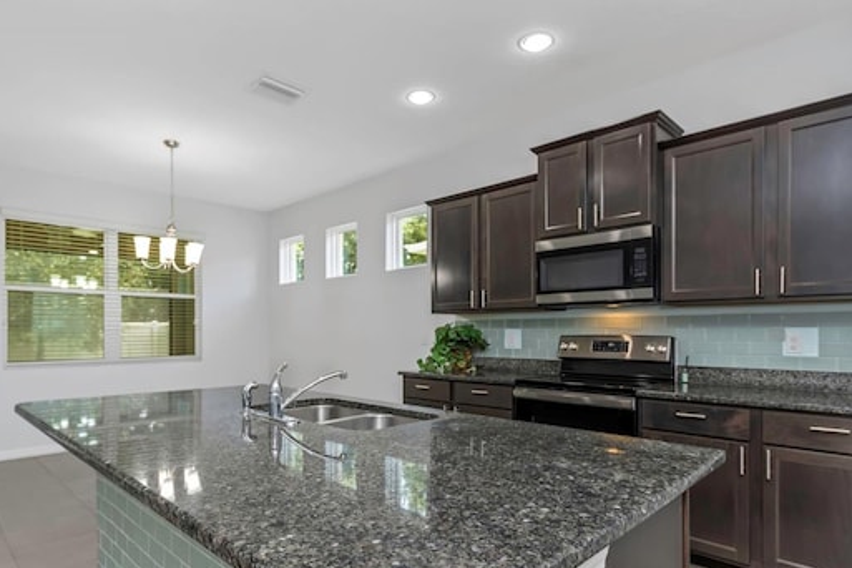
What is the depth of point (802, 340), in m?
2.684
